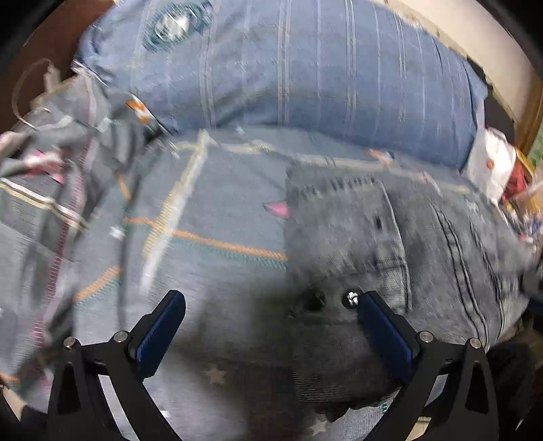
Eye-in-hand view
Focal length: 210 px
Please determine whether the blue striped pillow at pixel x=288, y=68 is closer to the camera than point x=101, y=264.
Nope.
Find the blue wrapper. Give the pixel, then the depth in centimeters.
Not visible.
Point to a patterned bedsheet.
x=203, y=220
